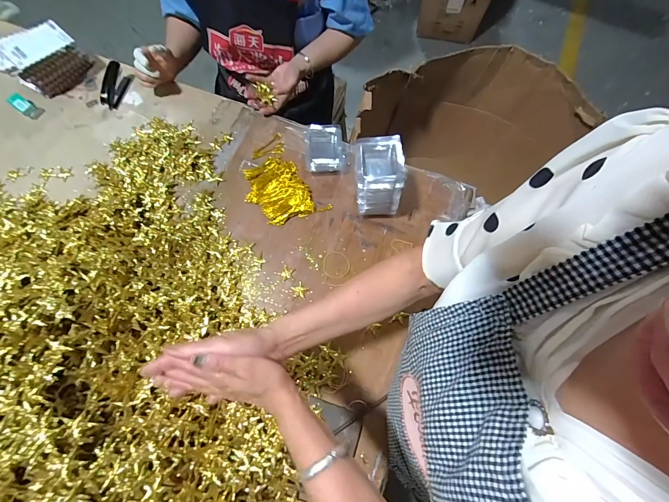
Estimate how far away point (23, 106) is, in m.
0.675
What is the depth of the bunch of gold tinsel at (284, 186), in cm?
64.7
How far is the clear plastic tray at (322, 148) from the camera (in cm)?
66.7
